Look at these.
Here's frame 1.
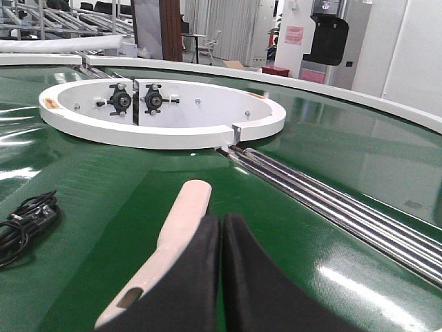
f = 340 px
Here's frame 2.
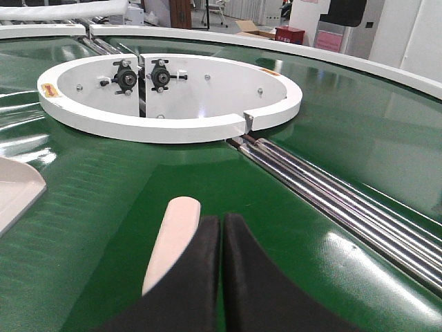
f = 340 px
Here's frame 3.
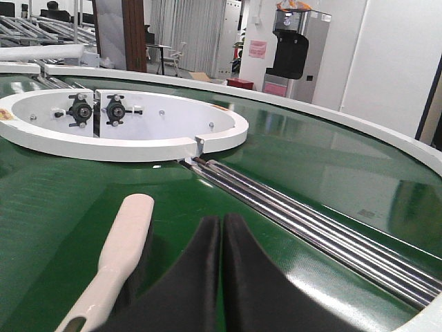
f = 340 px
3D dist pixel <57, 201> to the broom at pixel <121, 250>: 9 inches
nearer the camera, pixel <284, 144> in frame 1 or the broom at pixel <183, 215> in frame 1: the broom at pixel <183, 215> in frame 1
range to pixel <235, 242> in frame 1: 4 inches
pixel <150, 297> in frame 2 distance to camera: 3 inches
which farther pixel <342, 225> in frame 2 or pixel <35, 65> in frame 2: pixel <35, 65> in frame 2
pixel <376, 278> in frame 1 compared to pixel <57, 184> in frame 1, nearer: pixel <376, 278> in frame 1
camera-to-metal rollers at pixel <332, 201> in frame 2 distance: 20 inches
